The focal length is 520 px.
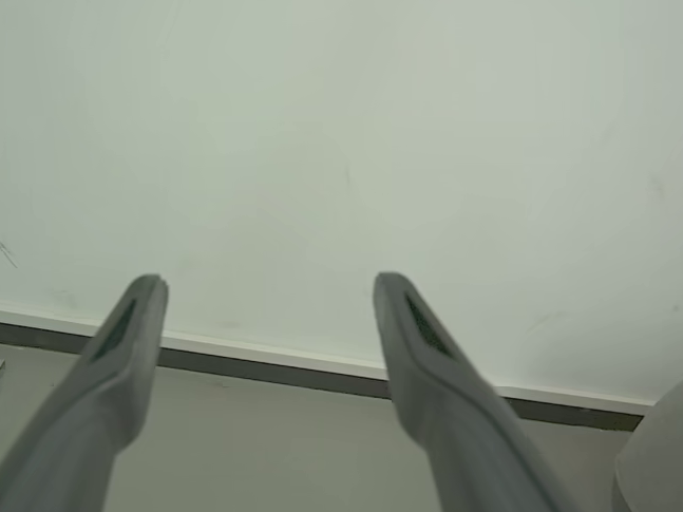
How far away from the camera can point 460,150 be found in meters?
0.719

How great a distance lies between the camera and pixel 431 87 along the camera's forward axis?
67.4 cm

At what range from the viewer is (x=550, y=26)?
25.97 inches

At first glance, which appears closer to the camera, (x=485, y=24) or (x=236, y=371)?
(x=485, y=24)

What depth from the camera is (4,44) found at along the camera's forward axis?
22.45 inches

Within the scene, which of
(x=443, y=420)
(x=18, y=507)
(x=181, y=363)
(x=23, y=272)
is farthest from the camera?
(x=181, y=363)

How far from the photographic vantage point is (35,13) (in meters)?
0.561

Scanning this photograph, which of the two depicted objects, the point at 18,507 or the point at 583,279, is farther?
the point at 583,279

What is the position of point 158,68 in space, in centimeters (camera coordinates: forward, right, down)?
(61.3, -22.7, -23.6)

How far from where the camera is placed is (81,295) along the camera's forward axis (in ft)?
2.436

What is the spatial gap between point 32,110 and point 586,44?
0.706 m

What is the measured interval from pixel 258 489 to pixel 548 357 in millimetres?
524

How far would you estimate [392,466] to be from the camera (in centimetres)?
78.1

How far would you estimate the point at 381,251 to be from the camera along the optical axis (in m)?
0.777

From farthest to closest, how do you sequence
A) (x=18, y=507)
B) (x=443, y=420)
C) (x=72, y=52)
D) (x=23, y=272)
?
(x=23, y=272) > (x=72, y=52) > (x=443, y=420) > (x=18, y=507)

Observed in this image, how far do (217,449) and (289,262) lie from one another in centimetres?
28.8

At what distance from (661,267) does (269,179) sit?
1.995ft

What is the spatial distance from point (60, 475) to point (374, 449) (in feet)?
2.576

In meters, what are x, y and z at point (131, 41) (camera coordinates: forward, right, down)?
(0.593, -0.256, -0.264)

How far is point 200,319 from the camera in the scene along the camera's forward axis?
2.594 ft

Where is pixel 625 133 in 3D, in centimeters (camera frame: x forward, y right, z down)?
(73.9, 37.3, -16.3)

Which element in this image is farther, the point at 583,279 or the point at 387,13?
the point at 583,279

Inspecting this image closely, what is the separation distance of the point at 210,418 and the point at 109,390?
2.404 ft
